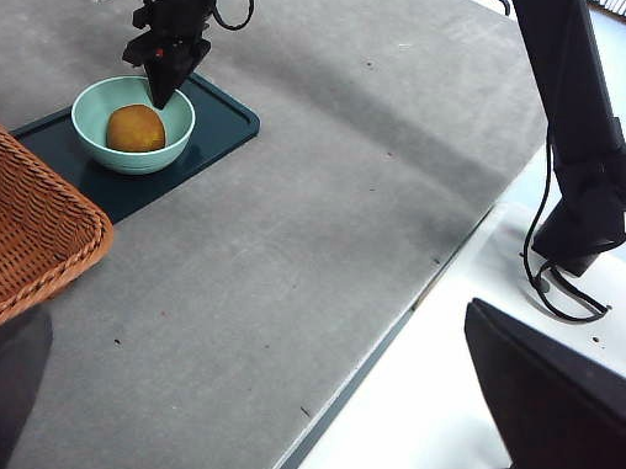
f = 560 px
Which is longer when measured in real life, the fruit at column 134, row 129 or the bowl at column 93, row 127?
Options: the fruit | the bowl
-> the bowl
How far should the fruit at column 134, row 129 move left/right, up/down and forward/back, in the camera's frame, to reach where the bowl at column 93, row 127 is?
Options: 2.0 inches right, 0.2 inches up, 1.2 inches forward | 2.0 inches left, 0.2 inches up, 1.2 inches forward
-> 2.0 inches left, 0.2 inches up, 1.2 inches forward
